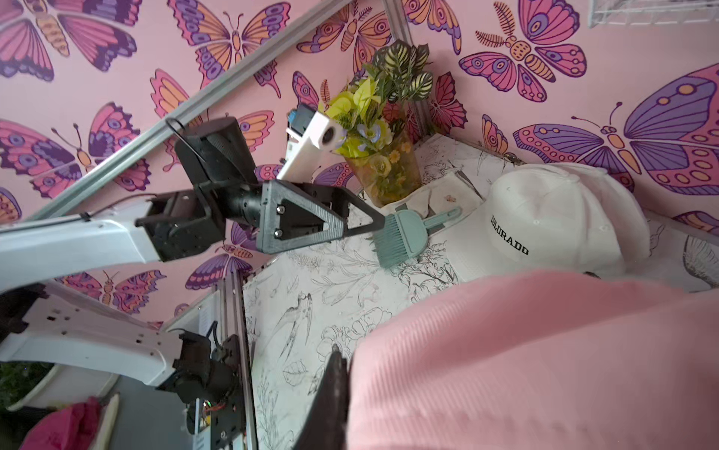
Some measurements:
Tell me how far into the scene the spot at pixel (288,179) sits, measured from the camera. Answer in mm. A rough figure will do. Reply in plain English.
The distance from the camera to the spot at pixel (288,179) is 287 mm.
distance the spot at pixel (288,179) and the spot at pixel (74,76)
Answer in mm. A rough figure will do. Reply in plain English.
A straight line from the spot at pixel (288,179) to the spot at pixel (74,76) would be 516 mm long.
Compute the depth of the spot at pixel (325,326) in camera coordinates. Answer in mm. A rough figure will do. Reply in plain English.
The distance from the camera to the spot at pixel (325,326) comes out to 521 mm.
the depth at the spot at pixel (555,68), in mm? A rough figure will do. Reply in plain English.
The spot at pixel (555,68) sits 406 mm from the camera.
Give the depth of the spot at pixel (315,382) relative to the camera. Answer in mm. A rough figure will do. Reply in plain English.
The range from the camera to the spot at pixel (315,382) is 460 mm.
